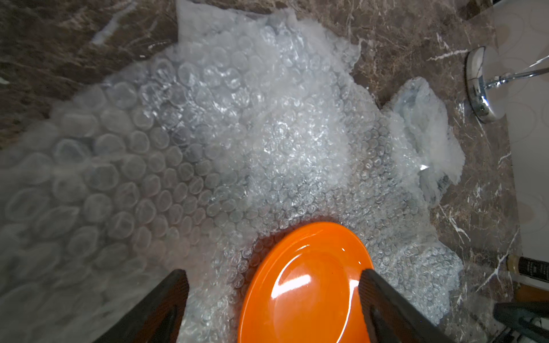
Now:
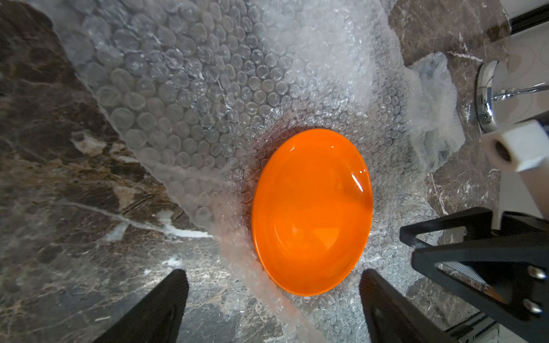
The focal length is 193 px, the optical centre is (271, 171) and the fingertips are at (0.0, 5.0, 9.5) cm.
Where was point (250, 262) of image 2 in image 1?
out of view
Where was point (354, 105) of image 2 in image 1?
[331, 190]
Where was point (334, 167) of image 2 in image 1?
[324, 258]
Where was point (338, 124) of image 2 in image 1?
[319, 212]
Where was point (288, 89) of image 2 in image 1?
[244, 214]
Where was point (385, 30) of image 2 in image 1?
[351, 89]
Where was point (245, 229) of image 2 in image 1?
out of view
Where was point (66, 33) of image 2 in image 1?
out of view
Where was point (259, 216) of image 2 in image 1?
out of view
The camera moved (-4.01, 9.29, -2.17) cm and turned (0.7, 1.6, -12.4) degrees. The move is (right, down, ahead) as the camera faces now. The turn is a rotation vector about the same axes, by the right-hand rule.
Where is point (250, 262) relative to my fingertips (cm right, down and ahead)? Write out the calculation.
Match in image 1: out of view, so can't triangulate
Depth ~ 17.5 cm
Right of the camera ~ -1.9 cm
Down from the camera ~ 7.7 cm
Offset = (right, down, depth) - fingertips = (-1.9, 7.7, 17.5) - (0.0, 5.0, 9.5) = (-1.9, 2.7, 8.0) cm
Would the fingertips close on that exact spot? no
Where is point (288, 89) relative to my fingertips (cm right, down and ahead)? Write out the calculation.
Match in image 1: (244, 214)
Lens distortion: small
Without the rotation = (244, 214) rotated by (-0.7, -1.6, 12.4) degrees = (230, 209)
Disparity in y = 209 - 89 = 120 px
Pixels from centre = 209 - 171 = 38 px
Depth = (focal length * move down - pixels from centre * move ahead) / disparity = (193 * 9.29 - 38 * (-2.17)) / 120 = (1792.97 - (-82.46)) / 120 = 1875.43 / 120 = 15.6 cm
Right of the camera ~ 1.4 cm
Down from the camera ~ -6.2 cm
Offset = (right, down, depth) - fingertips = (1.4, -6.2, 15.6) - (0.0, 5.0, 9.5) = (1.4, -11.2, 6.1) cm
Would the fingertips close on that exact spot? no
